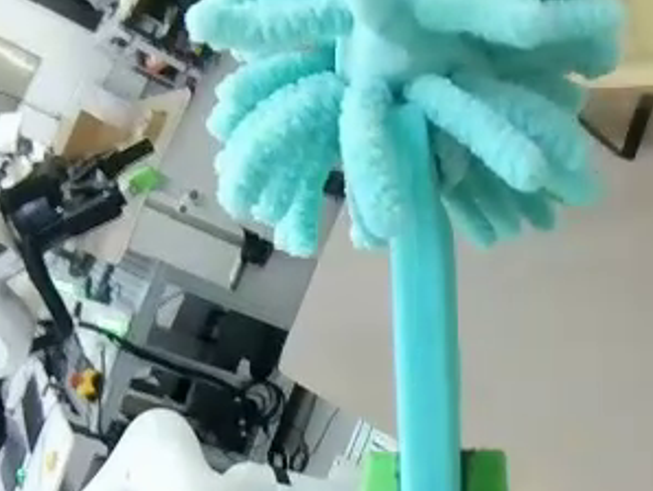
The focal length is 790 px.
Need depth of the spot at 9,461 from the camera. 2.94 m
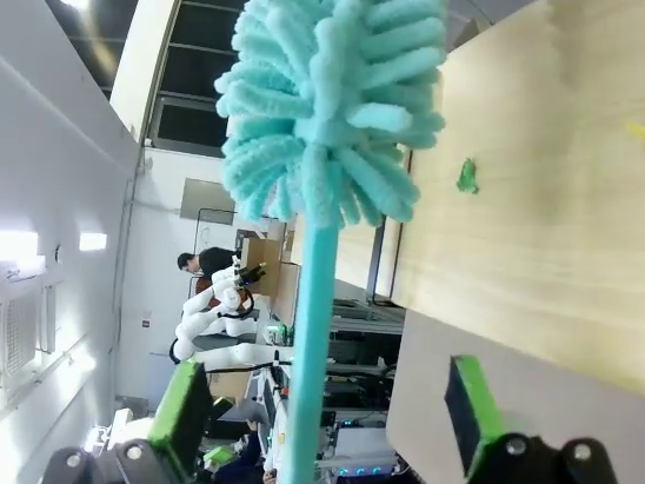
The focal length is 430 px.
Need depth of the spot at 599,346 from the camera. 0.15 m
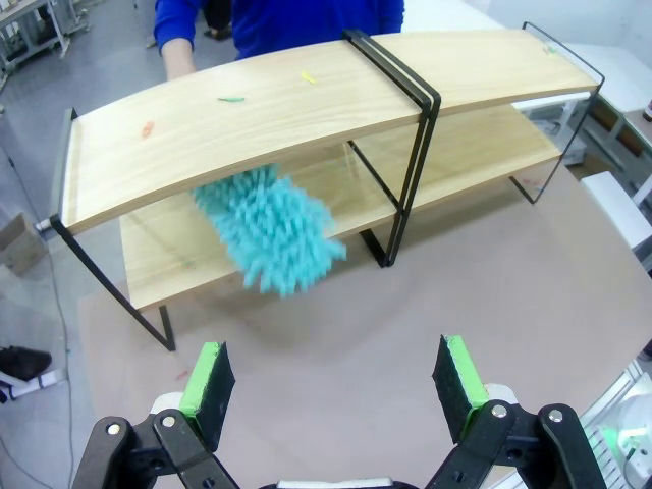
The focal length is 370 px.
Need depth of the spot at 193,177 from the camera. 0.33 m
